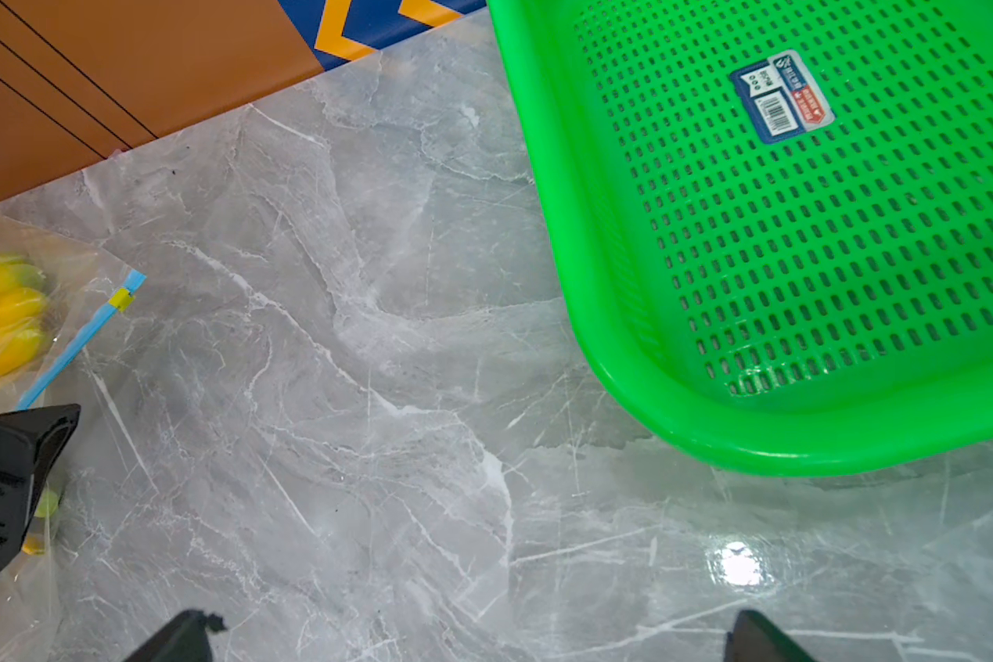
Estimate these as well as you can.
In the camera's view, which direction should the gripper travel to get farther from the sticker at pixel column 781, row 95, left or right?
Left.
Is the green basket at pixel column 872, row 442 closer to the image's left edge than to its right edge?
No.
